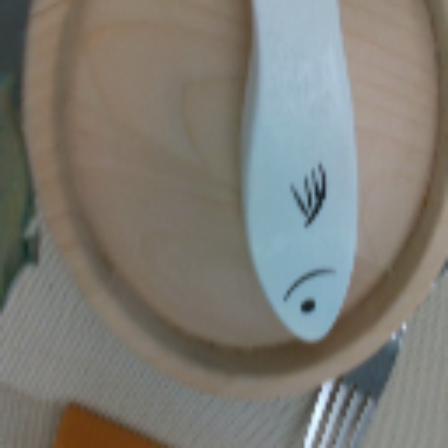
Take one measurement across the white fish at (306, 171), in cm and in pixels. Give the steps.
Actual span ≈ 3.2 cm
Opposite edges: (243, 171), (355, 171)
Apparent span = 355 - 243 = 112 px
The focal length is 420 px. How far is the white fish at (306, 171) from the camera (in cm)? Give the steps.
Depth = focal length × actual span / apparent span = 420 × 3.2 / 112 = 12.0 cm
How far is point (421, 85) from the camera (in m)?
0.130
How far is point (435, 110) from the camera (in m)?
0.132
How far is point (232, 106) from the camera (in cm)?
12.8
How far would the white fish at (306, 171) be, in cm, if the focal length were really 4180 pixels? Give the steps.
Depth = focal length × actual span / apparent span = 4180 × 3.2 / 112 = 119.4 cm
